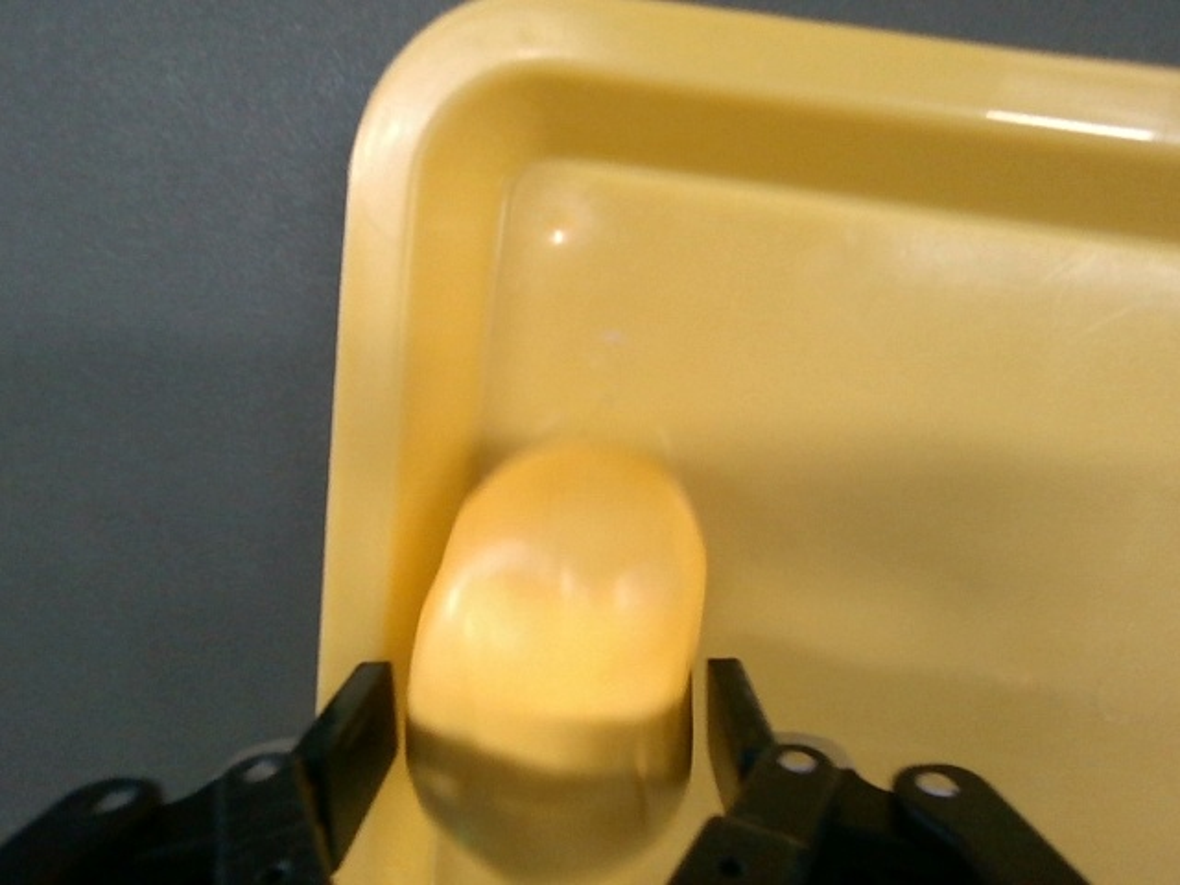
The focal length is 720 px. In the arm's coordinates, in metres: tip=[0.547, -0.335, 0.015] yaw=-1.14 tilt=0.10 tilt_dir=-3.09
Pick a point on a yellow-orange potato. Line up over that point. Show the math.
Yellow-orange potato: pixel (563, 609)
Where the gripper would land: (550, 720)
Error right in the image ≈ 0.007 m
Error up in the image ≈ 0.042 m
Image right, in the arm's axes = (cos(yaw), sin(yaw)) = (cos(-1.14), sin(-1.14)) = (0.418, -0.909)
Image up, in the arm's axes = (-sin(yaw), cos(yaw)) = (0.909, 0.418)
Move = error right * image right + error up * image up = 0.007 * (0.418, -0.909) + 0.042 * (0.909, 0.418) = (0.041, 0.011) m
Goal = tip + move = (0.547, -0.335) + (0.041, 0.011) = (0.588, -0.324) m
Length of the move = sqrt(0.041^2 + 0.011^2) = 0.042 m
Lined up before moving (within 0.02 m)? 0.042 >= 0.02, so no
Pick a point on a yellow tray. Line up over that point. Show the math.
Yellow tray: pixel (391, 369)
Where the gripper would land: (550, 720)
Error right in the image ≈ -0.027 m
Error up in the image ≈ 0.082 m
Image right, in the arm's axes = (cos(yaw), sin(yaw)) = (cos(-1.14), sin(-1.14)) = (0.418, -0.909)
Image up, in the arm's axes = (-sin(yaw), cos(yaw)) = (0.909, 0.418)
Move = error right * image right + error up * image up = -0.027 * (0.418, -0.909) + 0.082 * (0.909, 0.418) = (0.063, 0.059) m
Goal = tip + move = (0.547, -0.335) + (0.063, 0.059) = (0.610, -0.276) m
Length of the move = sqrt(0.063^2 + 0.059^2) = 0.086 m
Lined up before moving (within 0.02 m)? 0.086 >= 0.02, so no
